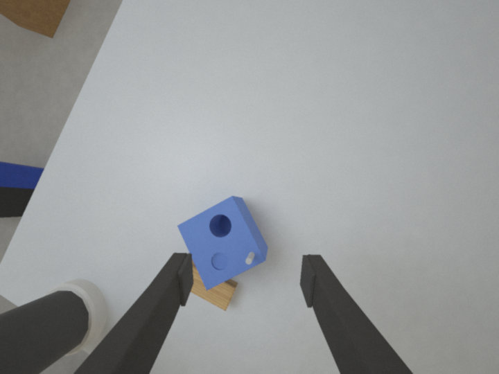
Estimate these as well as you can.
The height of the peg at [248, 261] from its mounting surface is 0.9 in.
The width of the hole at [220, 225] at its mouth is 0.9 in.
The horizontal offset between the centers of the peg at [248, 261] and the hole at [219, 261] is 1.3 in.
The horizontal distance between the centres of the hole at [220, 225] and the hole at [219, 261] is 1.4 in.
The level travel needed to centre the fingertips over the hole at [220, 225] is 1.6 in.
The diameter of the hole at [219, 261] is 0.7 in.
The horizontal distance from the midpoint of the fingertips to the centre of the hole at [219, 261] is 1.7 in.
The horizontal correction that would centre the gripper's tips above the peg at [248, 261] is 0.5 in.
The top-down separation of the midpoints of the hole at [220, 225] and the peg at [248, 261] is 1.7 in.
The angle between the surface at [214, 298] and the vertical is 90 degrees.
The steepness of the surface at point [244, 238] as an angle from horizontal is 0 degrees.
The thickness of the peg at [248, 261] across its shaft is 0.2 in.
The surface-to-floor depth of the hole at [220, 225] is 1.4 in.
